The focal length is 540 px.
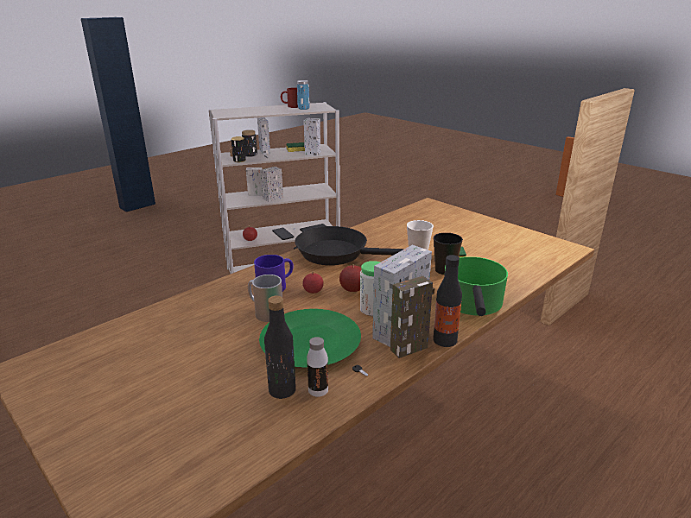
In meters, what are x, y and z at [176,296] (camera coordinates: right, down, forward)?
(-0.487, 0.108, 1.551)

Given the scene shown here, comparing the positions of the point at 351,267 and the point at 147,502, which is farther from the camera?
the point at 351,267

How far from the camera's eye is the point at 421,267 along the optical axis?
131.9 centimetres

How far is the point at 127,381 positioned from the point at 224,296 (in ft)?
1.315

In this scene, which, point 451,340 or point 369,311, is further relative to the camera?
point 369,311

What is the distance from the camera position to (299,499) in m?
1.785

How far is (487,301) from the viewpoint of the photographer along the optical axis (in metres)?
1.434

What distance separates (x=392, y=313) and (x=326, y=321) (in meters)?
0.223

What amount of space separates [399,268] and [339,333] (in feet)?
0.816

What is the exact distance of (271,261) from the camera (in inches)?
62.98

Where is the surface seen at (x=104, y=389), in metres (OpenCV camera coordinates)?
(-0.532, 0.290, 1.189)

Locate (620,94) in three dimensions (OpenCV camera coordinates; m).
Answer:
(1.220, -0.729, 2.381)

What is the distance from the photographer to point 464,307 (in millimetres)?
1452

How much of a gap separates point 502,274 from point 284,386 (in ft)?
2.339

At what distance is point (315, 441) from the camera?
1049mm

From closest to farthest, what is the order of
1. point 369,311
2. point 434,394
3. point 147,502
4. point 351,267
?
point 147,502 → point 369,311 → point 351,267 → point 434,394

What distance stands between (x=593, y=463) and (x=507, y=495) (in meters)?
0.371

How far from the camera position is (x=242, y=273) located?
167.7 centimetres

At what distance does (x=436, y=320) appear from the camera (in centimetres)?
131.2

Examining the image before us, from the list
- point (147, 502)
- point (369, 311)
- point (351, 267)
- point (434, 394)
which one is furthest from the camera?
point (434, 394)

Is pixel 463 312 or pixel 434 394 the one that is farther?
pixel 434 394

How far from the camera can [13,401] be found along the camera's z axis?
1.155 meters

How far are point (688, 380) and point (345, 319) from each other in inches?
69.93
